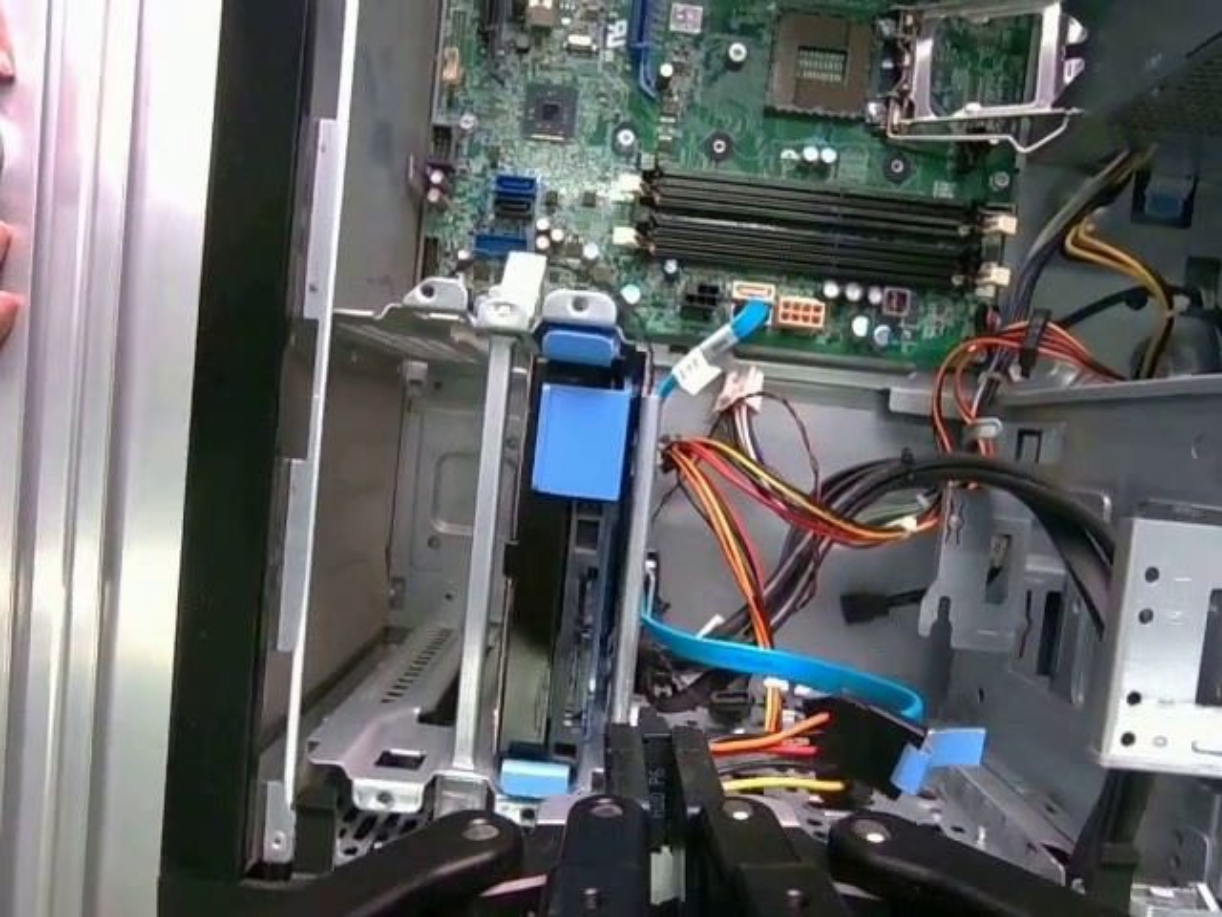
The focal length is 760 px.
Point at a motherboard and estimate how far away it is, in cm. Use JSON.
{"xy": [694, 157], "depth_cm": 31.8}
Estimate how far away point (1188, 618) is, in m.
0.180
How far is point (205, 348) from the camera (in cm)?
16.5
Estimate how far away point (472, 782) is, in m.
0.189
